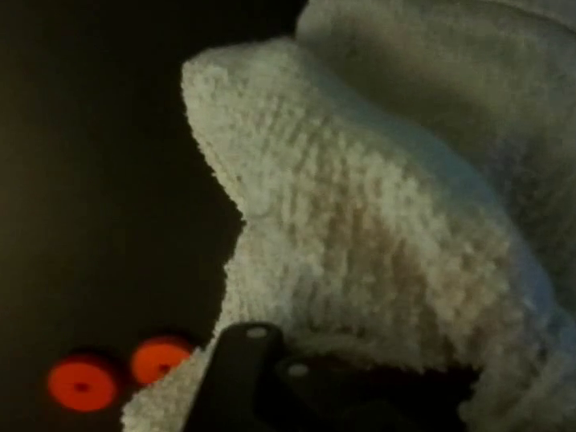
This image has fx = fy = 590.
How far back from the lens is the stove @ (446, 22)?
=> I can't answer that: there isn't a stove in the photo.
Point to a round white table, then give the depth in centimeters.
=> I don't see any round white table in this image.
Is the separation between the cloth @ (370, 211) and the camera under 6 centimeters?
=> no
